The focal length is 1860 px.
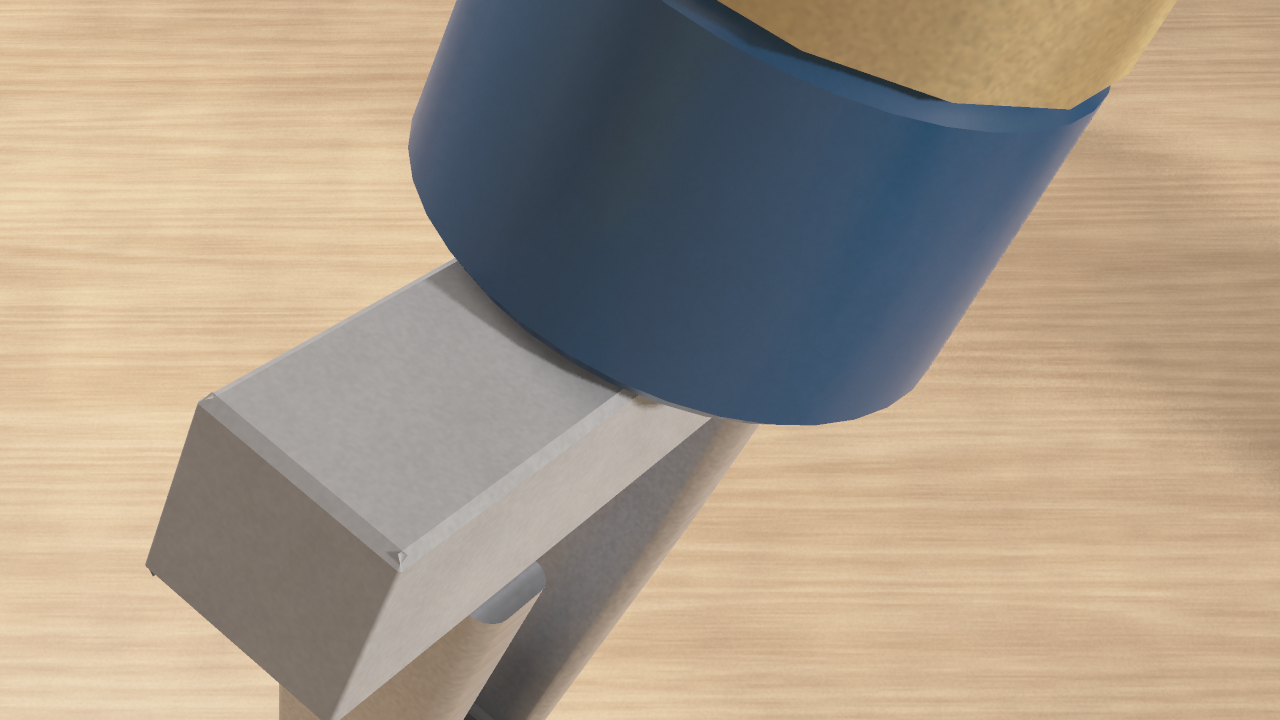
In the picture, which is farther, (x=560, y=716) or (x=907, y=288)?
(x=560, y=716)

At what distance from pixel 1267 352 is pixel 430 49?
11.31 inches

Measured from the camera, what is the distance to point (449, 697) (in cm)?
21.9

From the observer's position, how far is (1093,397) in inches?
19.77

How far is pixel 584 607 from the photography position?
0.281 meters

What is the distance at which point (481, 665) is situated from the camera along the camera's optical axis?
21.7cm

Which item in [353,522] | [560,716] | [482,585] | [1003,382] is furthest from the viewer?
[1003,382]

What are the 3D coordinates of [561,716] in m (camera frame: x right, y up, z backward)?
(-0.018, -0.083, -0.432)

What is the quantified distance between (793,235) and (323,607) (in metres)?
0.057

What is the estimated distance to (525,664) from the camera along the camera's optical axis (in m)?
0.287

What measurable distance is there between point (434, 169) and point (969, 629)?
0.282 metres

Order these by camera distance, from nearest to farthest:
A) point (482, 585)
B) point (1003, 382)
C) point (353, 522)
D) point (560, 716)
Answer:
point (353, 522) → point (482, 585) → point (560, 716) → point (1003, 382)

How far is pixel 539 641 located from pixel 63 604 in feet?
0.708

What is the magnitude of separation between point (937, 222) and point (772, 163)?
19mm

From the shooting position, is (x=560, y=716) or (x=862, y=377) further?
(x=560, y=716)

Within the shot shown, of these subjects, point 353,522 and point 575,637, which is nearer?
point 353,522

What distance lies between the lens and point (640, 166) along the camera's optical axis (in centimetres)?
17.8

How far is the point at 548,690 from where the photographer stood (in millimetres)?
286

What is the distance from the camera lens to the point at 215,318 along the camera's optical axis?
1.745ft

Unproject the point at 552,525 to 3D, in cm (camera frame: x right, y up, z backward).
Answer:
(-1.0, -1.8, -20.4)

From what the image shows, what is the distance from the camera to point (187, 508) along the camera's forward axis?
0.180 m

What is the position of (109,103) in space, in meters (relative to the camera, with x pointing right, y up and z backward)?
(-0.173, 0.084, -0.607)

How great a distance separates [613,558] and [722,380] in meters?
0.091
